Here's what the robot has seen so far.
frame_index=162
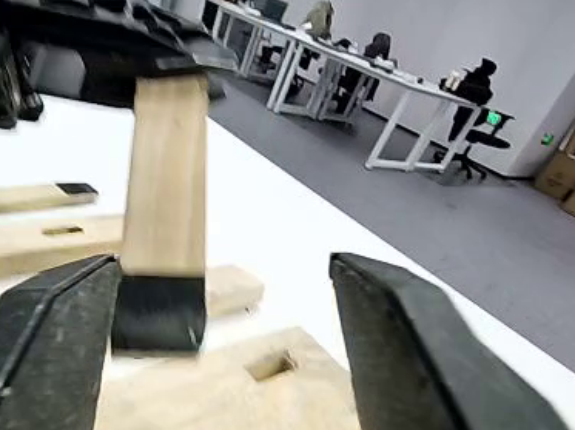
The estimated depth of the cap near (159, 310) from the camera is 14 centimeters.
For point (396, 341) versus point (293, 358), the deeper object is point (293, 358).
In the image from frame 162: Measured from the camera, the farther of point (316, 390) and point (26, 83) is point (316, 390).
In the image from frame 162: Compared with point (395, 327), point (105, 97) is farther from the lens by 12 centimeters.
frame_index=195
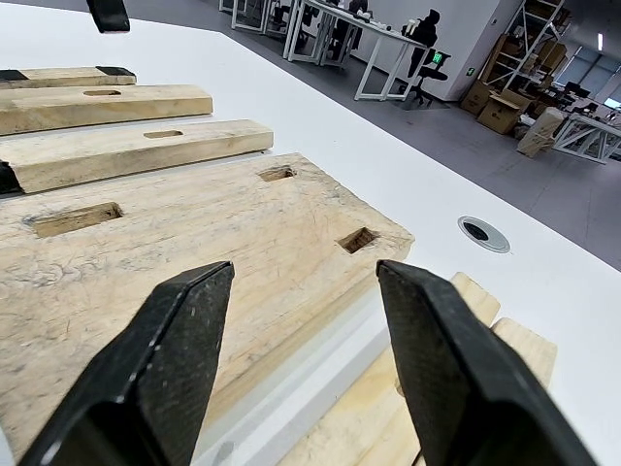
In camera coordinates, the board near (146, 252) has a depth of 15 centimeters.
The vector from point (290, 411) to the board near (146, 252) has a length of 11 centimeters.
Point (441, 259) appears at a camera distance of 27 centimeters.
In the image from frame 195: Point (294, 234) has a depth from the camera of 19 centimeters.
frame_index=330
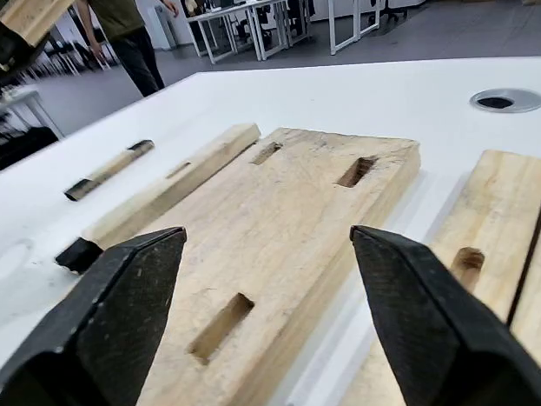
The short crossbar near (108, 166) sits 36 centimeters from the camera.
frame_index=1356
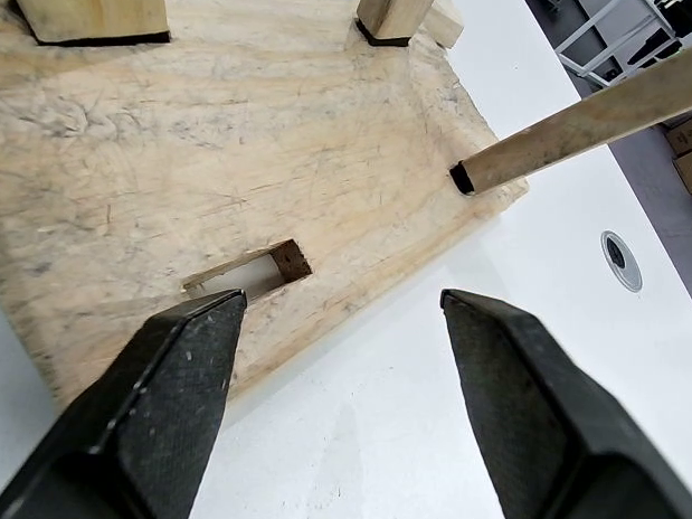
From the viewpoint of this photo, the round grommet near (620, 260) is 30 centimeters away.
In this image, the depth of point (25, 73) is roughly 11 centimeters.
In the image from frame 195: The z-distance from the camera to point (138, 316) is 6 centimeters.
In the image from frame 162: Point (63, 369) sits 7 centimeters from the camera.
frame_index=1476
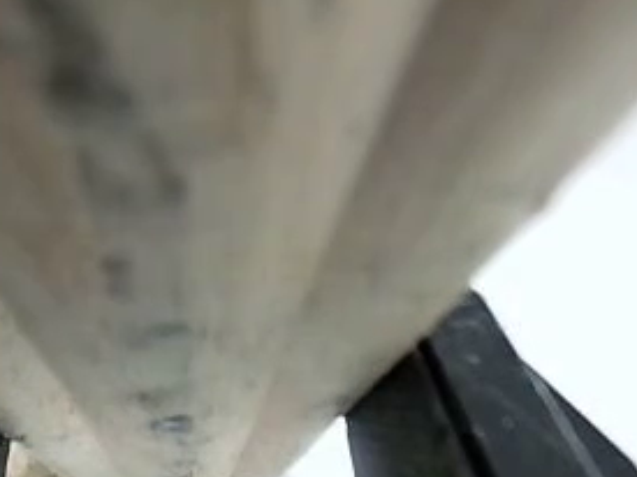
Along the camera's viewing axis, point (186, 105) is 4 centimeters out.
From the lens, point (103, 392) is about 7 centimeters away.
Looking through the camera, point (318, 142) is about 5 centimeters away.
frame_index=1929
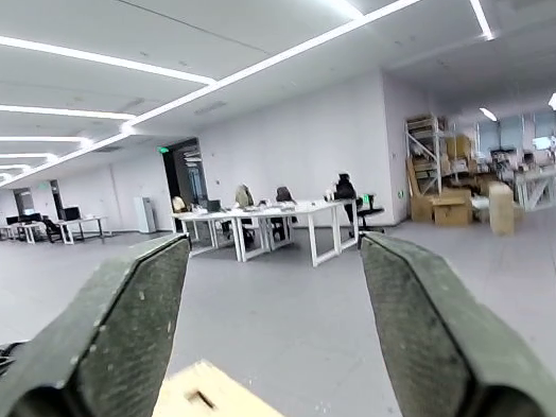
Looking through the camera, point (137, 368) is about 7 centimeters away.
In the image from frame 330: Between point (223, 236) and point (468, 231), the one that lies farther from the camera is point (223, 236).
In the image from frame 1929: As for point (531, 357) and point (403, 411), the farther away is point (403, 411).
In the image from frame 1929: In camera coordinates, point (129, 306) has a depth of 6 centimeters.
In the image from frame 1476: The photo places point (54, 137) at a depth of 4 centimeters.
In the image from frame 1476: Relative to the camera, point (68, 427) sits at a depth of 8 centimeters.
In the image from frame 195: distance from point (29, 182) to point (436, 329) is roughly 24 centimeters
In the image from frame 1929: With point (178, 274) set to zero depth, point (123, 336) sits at -3 centimeters.
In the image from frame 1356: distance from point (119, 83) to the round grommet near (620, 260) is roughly 37 centimeters
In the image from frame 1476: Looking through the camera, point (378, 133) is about 5 centimeters away.
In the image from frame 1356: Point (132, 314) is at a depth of 10 centimeters.
